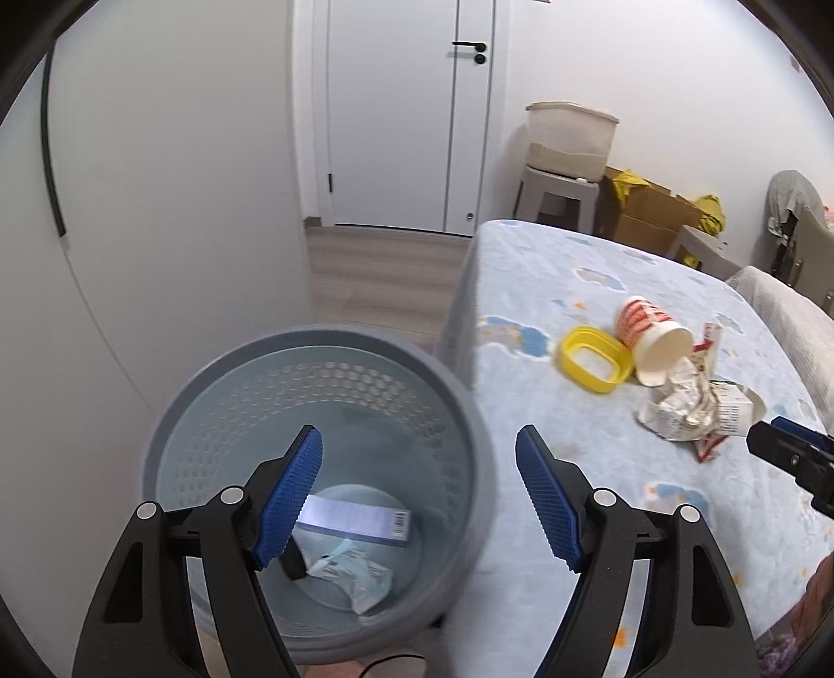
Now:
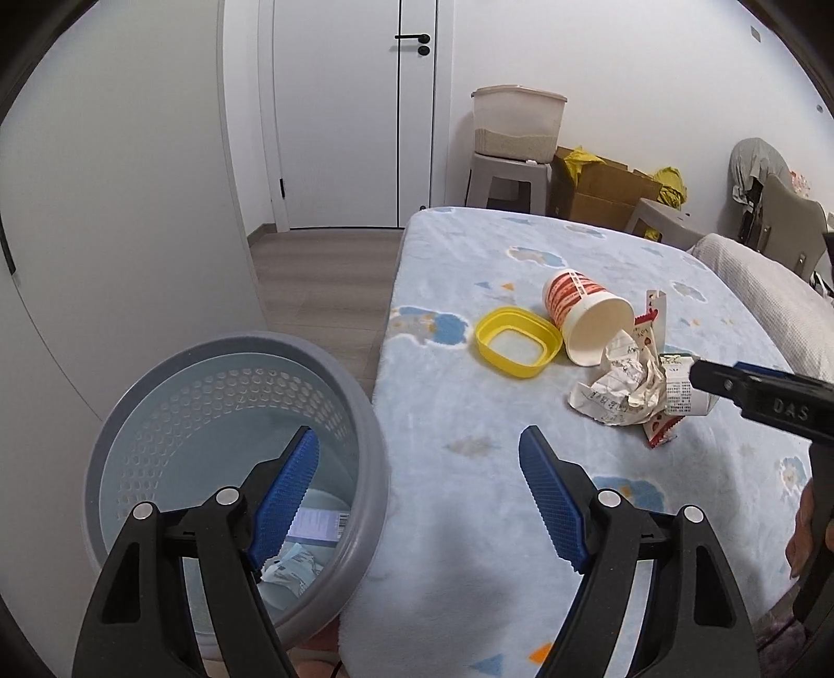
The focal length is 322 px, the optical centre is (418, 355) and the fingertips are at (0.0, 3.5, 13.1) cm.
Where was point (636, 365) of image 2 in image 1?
[695, 388]
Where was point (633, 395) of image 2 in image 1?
[691, 415]
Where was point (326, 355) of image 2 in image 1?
[425, 354]
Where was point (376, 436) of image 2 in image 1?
[484, 437]
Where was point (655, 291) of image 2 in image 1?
[712, 324]
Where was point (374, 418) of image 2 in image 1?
[480, 420]
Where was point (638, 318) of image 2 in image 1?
[695, 347]
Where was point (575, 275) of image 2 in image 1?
[645, 302]
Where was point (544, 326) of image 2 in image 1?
[617, 347]
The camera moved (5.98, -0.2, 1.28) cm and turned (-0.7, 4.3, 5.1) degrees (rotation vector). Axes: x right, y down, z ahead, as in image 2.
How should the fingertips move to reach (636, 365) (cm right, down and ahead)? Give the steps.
Same point in image 1: (695, 388)
Lens distortion: too large to triangulate
Depth by eye: about 20.8 cm
Right of the camera: about 17.0 cm
Down from the camera: about 0.7 cm
Offset = (right, down, depth) - fingertips = (17.0, 0.7, 20.8) - (0.0, 3.5, 13.1) = (17.0, -2.8, 7.7) cm
If I closed now, would that point be between the fingertips? no
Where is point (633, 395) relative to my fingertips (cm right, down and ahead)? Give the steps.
Same point in image 1: (691, 415)
Lens distortion: too large to triangulate
Depth by eye: about 20.3 cm
Right of the camera: about 16.4 cm
Down from the camera: about 3.0 cm
Offset = (right, down, depth) - fingertips = (16.4, 3.0, 20.3) - (0.0, 3.5, 13.1) = (16.4, -0.5, 7.2) cm
If I closed now, would that point be between the fingertips? no
